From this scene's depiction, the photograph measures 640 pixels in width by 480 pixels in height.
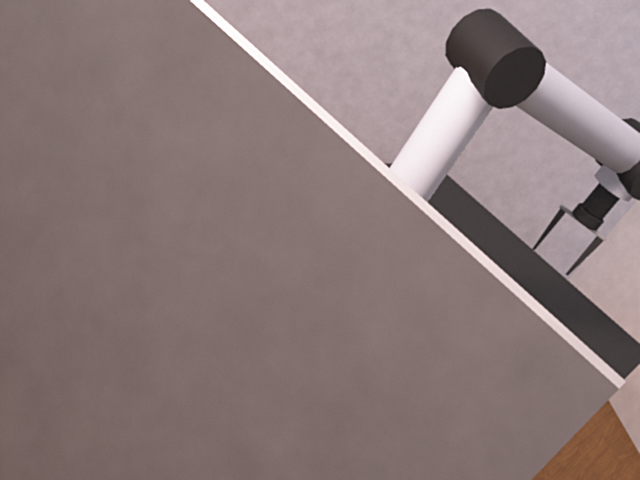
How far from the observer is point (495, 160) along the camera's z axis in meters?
4.47

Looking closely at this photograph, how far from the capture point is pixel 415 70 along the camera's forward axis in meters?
4.15

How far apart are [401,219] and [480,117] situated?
2.691ft

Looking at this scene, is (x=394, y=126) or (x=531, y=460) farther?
(x=394, y=126)

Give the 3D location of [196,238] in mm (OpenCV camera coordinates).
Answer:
(-102, -1, 772)

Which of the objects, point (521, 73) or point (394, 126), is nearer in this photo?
point (521, 73)

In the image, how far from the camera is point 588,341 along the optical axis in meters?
2.08

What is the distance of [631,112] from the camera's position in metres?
4.43

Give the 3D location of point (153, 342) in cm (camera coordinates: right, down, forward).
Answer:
(-14.4, 8.9, 80.7)

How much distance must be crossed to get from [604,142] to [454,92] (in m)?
0.35

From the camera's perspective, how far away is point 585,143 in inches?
63.70

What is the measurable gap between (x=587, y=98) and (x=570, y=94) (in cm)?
6.0

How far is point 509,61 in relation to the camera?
54.04 inches

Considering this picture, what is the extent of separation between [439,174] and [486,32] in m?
0.24

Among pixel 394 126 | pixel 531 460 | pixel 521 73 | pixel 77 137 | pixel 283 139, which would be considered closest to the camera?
pixel 531 460

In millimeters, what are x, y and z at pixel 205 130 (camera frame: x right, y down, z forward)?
(-93, -89, 756)

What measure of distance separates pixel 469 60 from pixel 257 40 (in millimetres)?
2671

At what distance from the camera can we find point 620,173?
5.699ft

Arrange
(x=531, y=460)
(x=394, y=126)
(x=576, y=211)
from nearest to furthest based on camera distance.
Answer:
1. (x=531, y=460)
2. (x=576, y=211)
3. (x=394, y=126)

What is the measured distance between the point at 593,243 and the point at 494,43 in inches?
23.58

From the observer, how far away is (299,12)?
12.891 feet

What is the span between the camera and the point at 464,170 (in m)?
4.48

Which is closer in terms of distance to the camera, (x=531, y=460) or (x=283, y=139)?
(x=531, y=460)
